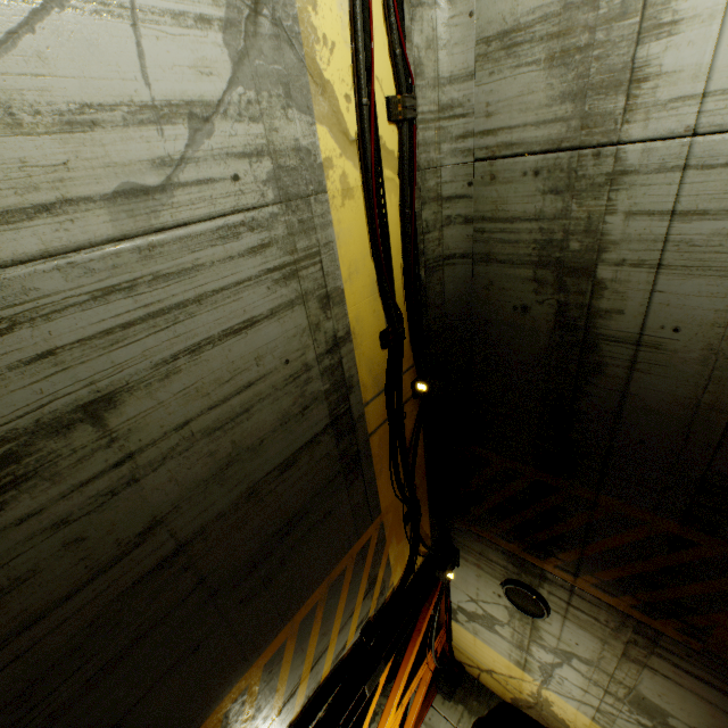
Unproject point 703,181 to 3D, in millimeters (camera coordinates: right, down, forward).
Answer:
(2622, -1410, 2811)

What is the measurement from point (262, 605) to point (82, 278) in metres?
3.21

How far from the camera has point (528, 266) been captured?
3.93 meters

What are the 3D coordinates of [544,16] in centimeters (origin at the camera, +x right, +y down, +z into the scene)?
(146, -282, 295)

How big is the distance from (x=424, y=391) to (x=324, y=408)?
179 centimetres

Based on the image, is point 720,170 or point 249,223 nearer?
point 249,223

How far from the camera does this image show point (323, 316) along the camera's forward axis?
10.5ft

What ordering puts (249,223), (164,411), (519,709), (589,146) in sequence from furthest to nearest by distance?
(519,709)
(589,146)
(249,223)
(164,411)

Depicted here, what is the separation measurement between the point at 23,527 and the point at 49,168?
5.89 feet

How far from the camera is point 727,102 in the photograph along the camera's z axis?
2.56 m

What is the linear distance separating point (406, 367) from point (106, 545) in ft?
10.7

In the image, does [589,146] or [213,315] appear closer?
[213,315]

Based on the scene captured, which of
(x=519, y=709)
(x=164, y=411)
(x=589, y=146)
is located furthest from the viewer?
(x=519, y=709)

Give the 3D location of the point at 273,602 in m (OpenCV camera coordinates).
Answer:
(-0.89, 2.34, 3.58)

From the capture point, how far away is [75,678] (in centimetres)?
228

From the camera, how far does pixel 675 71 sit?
2.65 meters

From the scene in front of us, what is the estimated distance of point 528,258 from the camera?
12.8ft

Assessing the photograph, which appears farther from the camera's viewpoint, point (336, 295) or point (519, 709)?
point (519, 709)

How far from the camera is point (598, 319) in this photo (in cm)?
373

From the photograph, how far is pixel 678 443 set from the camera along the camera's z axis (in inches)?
149

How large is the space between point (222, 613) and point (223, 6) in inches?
169

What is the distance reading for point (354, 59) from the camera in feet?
9.16

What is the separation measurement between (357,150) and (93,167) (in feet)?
6.55
